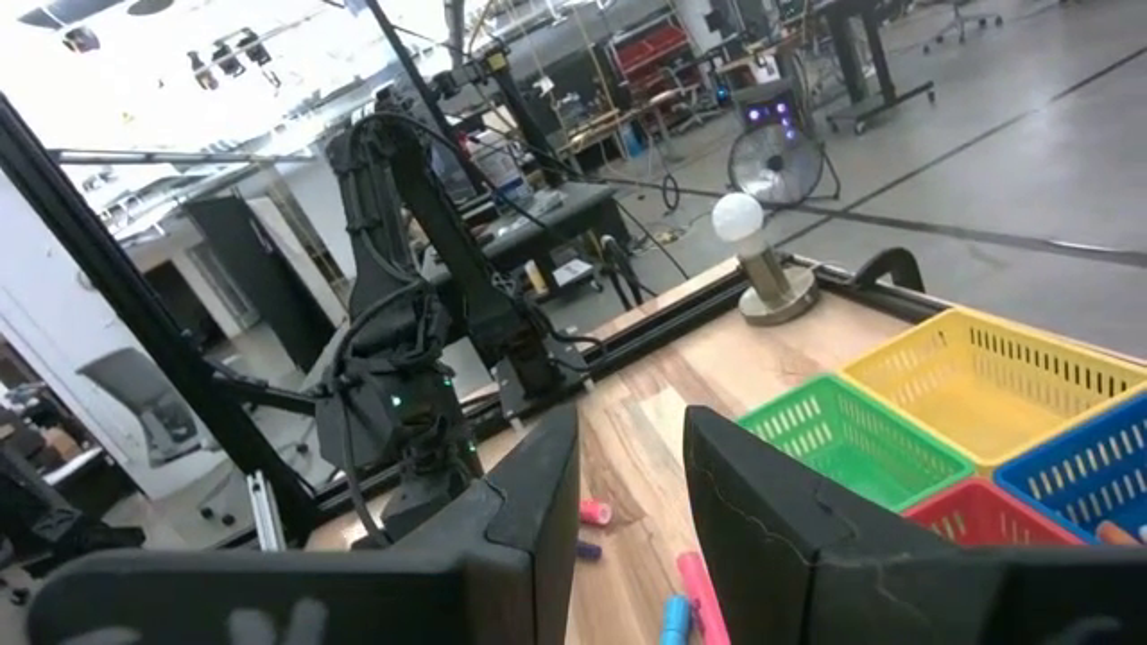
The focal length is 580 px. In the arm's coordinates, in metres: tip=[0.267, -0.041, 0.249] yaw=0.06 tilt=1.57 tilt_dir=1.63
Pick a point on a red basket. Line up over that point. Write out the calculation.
Red basket: pixel (974, 513)
Where the gripper would land: below the picture
Error right in the picture ≈ 0.135 m
Error up in the picture ≈ 0.165 m
Picture right, in the arm's axes = (cos(yaw), sin(yaw)) = (cos(0.06), sin(0.06)) = (0.998, 0.060)
Picture up, in the arm's axes = (-sin(yaw), cos(yaw)) = (-0.060, 0.998)
Move = error right × picture right + error up × picture up = 0.135 × (0.998, 0.060) + 0.165 × (-0.060, 0.998) = (0.125, 0.173) m
New position = tip + move = (0.267, -0.041) + (0.125, 0.173) = (0.392, 0.132) m
Length of the move = √(0.125² + 0.173²) = 0.213 m
Already lined up (within 0.02 m)? 0.213 ≥ 0.02, so no
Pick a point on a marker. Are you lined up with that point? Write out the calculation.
Marker: pixel (694, 590)
Where the gripper would land: below the picture
Error right in the picture ≈ -0.030 m
Error up in the picture ≈ 0.207 m
Picture right, in the arm's axes = (cos(yaw), sin(yaw)) = (cos(0.06), sin(0.06)) = (0.998, 0.060)
Picture up, in the arm's axes = (-sin(yaw), cos(yaw)) = (-0.060, 0.998)
Move = error right × picture right + error up × picture up = -0.030 × (0.998, 0.060) + 0.207 × (-0.060, 0.998) = (-0.042, 0.205) m
New position = tip + move = (0.267, -0.041) + (-0.042, 0.205) = (0.225, 0.164) m
Length of the move = √((-0.042)² + 0.205²) = 0.209 m
Lined up (within 0.02 m)? 0.209 ≥ 0.02, so no
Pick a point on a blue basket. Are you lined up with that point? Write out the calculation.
Blue basket: pixel (1078, 477)
Where the gripper would land: below the picture
Error right in the picture ≈ 0.196 m
Error up in the picture ≈ 0.173 m
Picture right, in the arm's axes = (cos(yaw), sin(yaw)) = (cos(0.06), sin(0.06)) = (0.998, 0.060)
Picture up, in the arm's axes = (-sin(yaw), cos(yaw)) = (-0.060, 0.998)
Move = error right × picture right + error up × picture up = 0.196 × (0.998, 0.060) + 0.173 × (-0.060, 0.998) = (0.185, 0.184) m
New position = tip + move = (0.267, -0.041) + (0.185, 0.184) = (0.452, 0.143) m
Length of the move = √(0.185² + 0.184²) = 0.261 m
Lined up (within 0.02 m)? 0.261 ≥ 0.02, so no
